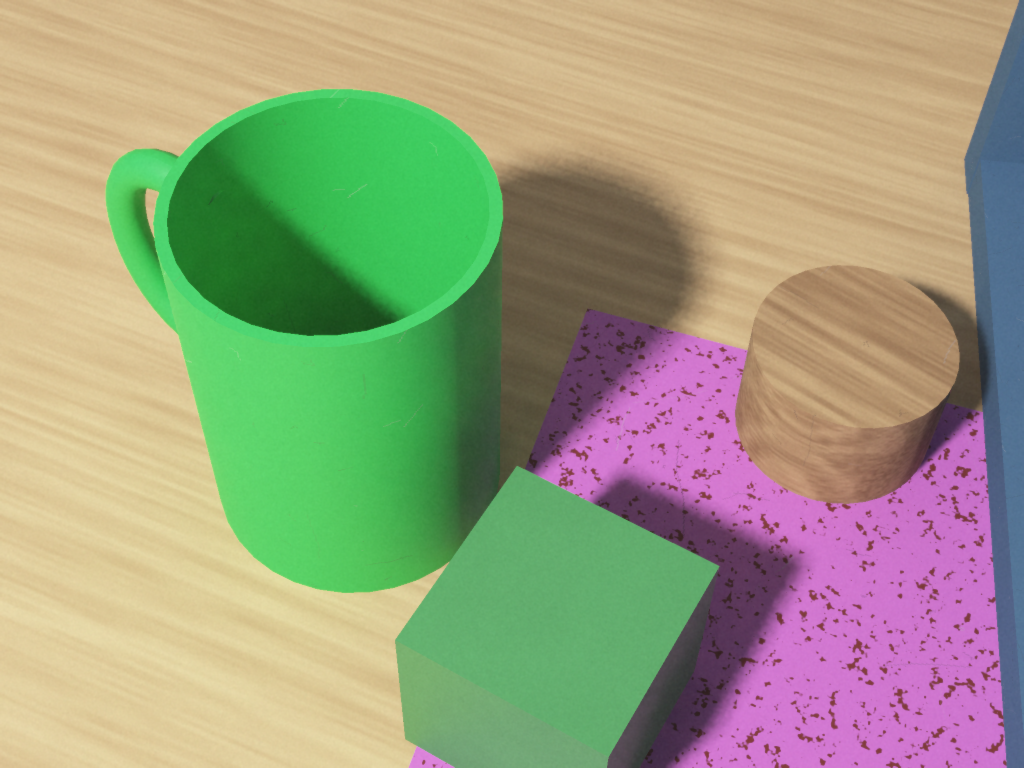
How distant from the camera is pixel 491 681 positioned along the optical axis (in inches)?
13.38

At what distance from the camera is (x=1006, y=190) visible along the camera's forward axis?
480mm

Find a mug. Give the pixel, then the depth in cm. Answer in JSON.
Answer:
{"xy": [330, 256], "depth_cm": 41.7}

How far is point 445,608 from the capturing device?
350 millimetres

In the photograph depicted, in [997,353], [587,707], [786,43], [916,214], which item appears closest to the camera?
[587,707]

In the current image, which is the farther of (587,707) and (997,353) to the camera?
(997,353)

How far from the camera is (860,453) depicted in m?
0.411

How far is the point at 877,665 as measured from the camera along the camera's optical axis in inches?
15.83

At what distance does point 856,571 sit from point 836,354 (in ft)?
0.191

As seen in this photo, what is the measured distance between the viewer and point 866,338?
41.9 centimetres

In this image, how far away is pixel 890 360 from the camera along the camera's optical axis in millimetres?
414

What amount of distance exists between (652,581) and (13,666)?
0.547 ft

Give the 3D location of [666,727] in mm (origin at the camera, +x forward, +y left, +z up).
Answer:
(391, -39, -86)

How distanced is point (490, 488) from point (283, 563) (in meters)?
0.058

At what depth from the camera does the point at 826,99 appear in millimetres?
525

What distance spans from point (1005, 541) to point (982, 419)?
0.050 meters

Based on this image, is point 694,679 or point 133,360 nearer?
point 694,679

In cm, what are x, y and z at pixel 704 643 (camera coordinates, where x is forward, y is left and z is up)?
(40.5, -5.0, -6.7)

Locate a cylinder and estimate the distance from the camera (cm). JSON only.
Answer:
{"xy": [844, 383], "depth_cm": 41.0}
